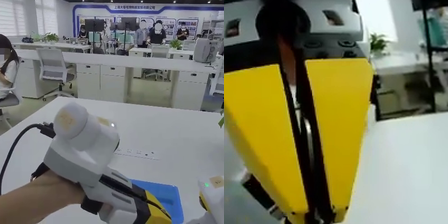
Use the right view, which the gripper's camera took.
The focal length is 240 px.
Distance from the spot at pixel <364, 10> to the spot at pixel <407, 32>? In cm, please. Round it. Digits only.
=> 89
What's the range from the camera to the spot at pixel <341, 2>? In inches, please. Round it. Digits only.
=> 5
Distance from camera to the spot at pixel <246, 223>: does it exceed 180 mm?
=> yes
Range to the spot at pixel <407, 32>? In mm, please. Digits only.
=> 4287
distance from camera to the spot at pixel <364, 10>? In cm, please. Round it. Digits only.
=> 421
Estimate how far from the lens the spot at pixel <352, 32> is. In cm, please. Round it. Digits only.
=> 10
